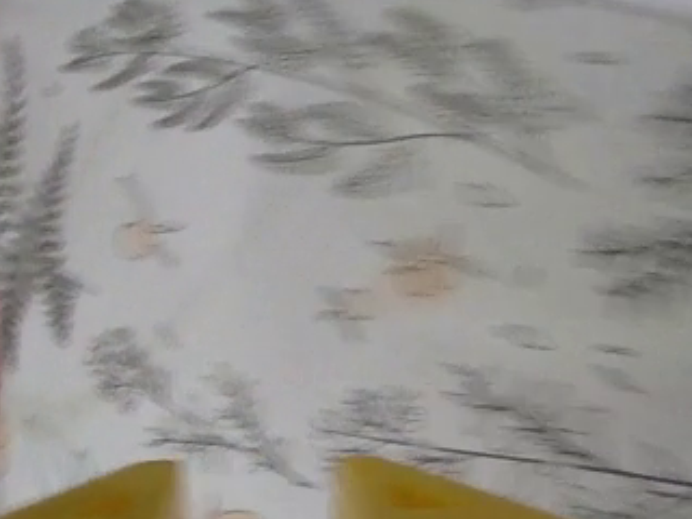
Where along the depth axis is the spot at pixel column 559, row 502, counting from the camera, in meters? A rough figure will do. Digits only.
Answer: 0.14
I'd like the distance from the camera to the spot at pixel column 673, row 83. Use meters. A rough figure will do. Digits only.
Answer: 0.13
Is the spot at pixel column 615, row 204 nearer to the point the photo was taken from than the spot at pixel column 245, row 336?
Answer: yes
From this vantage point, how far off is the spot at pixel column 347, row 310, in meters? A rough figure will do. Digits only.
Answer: 0.15
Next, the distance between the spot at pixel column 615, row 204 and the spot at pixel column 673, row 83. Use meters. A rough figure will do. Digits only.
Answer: 0.02
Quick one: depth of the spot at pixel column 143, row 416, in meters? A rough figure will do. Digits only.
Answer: 0.18
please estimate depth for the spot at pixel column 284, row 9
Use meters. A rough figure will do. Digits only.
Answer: 0.15
